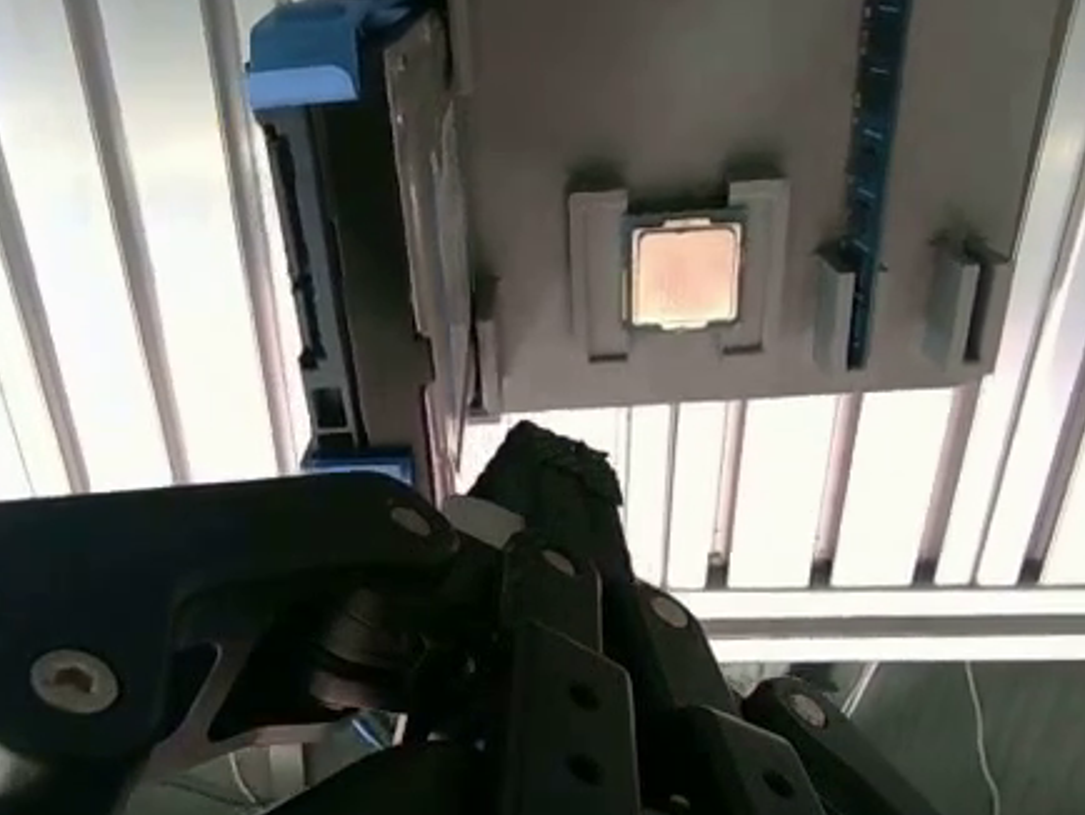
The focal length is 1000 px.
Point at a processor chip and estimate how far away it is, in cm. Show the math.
Position in the image: (681, 258)
Edges: (685, 218), (685, 328)
Span in the image = 328 - 218 = 110 px
Real span: about 3.3 cm
Distance = focal length * real span / span in the image = 1000 * 3.3 / 110 = 30.0 cm
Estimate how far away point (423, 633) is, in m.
0.110
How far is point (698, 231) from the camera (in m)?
0.294
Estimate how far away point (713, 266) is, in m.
0.300
